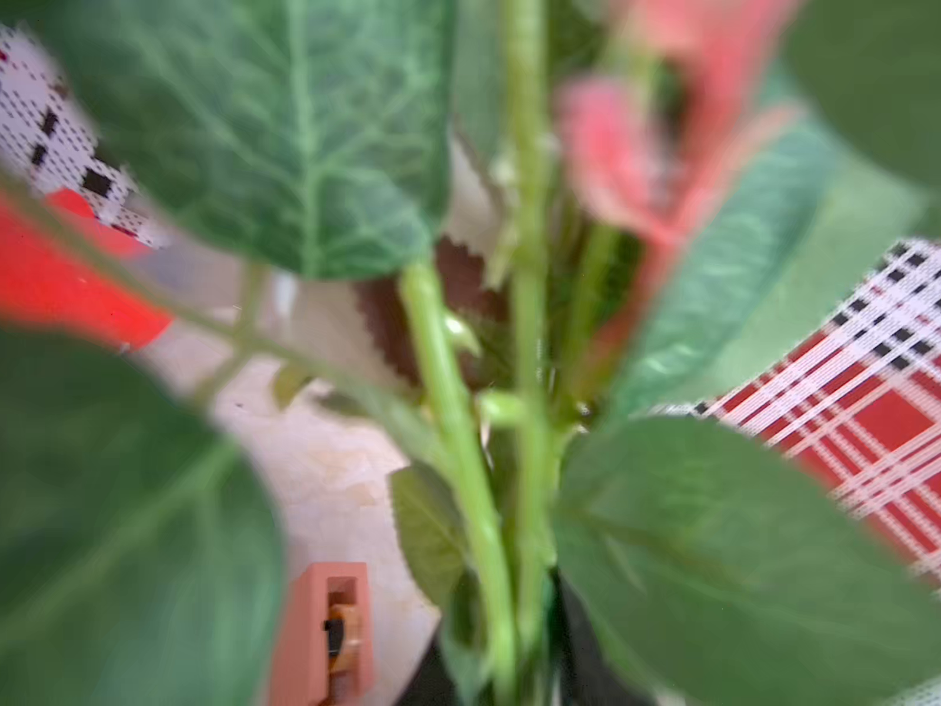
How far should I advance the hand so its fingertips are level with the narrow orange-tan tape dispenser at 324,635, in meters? approximately 0.089 meters
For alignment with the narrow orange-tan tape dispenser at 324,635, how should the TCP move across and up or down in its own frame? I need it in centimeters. 12.9 centimeters left; 18.4 centimeters down
